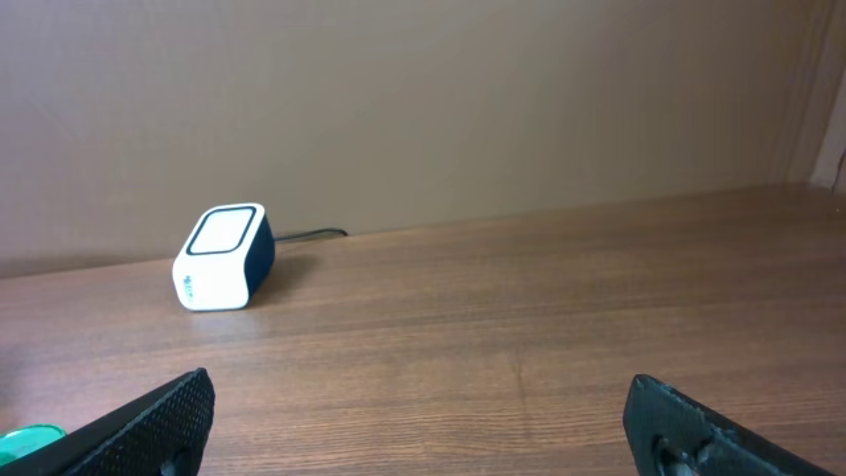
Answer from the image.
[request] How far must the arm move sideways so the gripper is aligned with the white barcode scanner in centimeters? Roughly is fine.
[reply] 22 to the left
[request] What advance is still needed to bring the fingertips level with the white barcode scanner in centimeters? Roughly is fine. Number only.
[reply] 35
